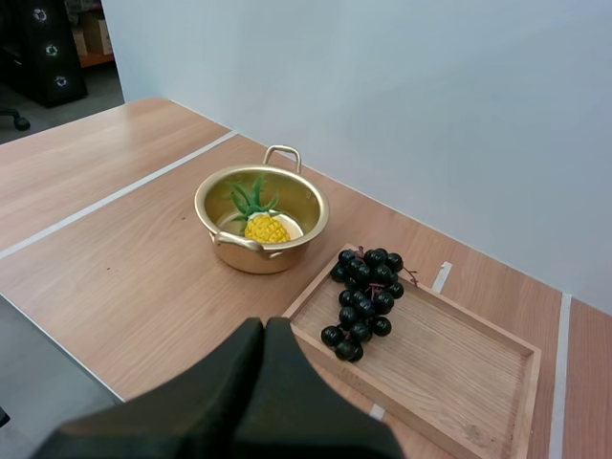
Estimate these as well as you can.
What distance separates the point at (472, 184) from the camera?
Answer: Close to 0.520 meters.
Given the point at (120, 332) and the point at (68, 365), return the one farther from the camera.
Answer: The point at (68, 365), it's more distant.
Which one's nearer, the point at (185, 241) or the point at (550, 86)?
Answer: Pretty sure it's the point at (550, 86).
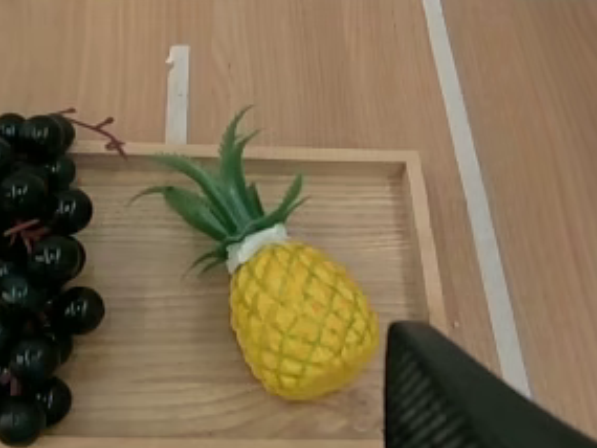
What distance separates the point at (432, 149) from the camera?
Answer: Close to 0.468 meters.
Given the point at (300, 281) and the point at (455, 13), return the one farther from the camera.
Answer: The point at (455, 13), it's more distant.
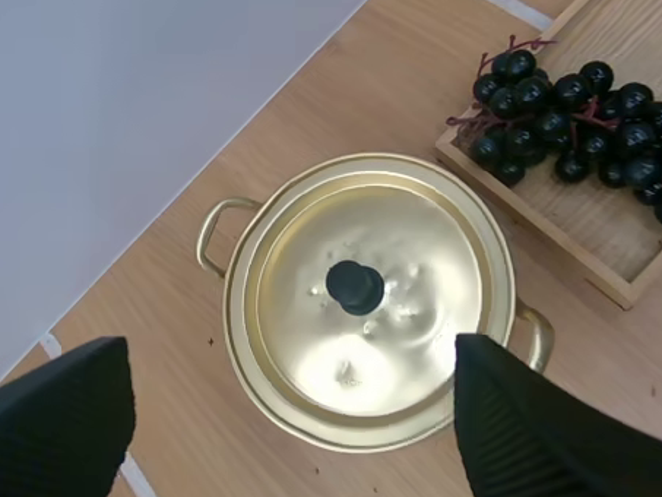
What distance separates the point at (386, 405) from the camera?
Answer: Close to 0.309 meters.
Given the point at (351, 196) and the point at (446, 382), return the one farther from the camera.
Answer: The point at (351, 196), it's more distant.
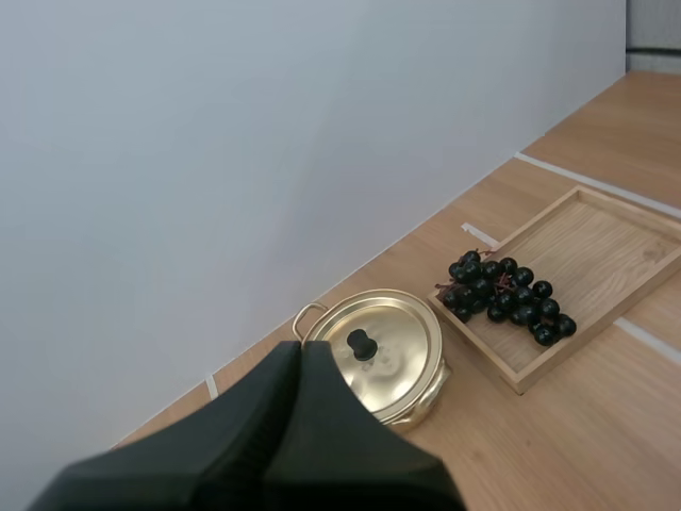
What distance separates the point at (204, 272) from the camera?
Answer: Close to 0.546 meters.
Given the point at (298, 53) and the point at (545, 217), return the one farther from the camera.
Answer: The point at (545, 217), it's more distant.
